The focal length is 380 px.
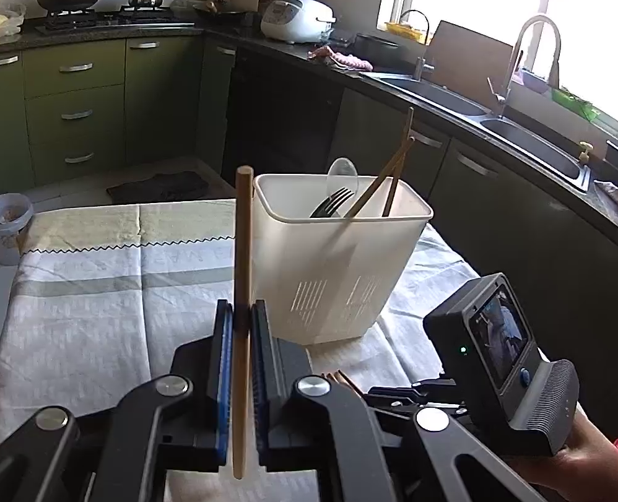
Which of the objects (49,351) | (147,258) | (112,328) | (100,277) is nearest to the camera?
(49,351)

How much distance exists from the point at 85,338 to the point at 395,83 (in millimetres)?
1293

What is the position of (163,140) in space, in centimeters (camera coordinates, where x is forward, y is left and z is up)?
(178.2, 73.0, 56.5)

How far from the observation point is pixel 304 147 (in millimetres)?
1370

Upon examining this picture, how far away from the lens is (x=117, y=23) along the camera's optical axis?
1.32m

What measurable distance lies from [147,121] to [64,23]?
2.131ft

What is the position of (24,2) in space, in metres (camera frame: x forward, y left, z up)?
(1.186, 1.361, 1.239)

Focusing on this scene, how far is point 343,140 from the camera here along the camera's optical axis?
4.037 ft

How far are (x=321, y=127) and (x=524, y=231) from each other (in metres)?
0.76

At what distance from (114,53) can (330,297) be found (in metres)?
1.57

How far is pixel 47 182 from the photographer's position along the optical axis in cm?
143.6

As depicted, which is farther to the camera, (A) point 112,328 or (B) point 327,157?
(B) point 327,157

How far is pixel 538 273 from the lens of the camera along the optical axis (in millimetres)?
885

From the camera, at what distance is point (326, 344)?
0.38 meters

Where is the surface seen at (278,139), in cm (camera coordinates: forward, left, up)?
(144.9, 11.1, 43.6)

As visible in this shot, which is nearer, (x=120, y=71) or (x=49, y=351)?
(x=49, y=351)

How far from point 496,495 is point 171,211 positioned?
0.50m

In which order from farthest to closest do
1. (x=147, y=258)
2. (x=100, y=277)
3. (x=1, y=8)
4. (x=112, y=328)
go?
(x=1, y=8) > (x=147, y=258) > (x=100, y=277) > (x=112, y=328)

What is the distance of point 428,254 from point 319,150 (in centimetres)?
86.2

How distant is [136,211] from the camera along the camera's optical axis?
0.47m

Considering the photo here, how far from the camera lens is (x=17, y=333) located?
0.912 feet

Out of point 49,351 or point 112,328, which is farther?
point 112,328

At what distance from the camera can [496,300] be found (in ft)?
0.78
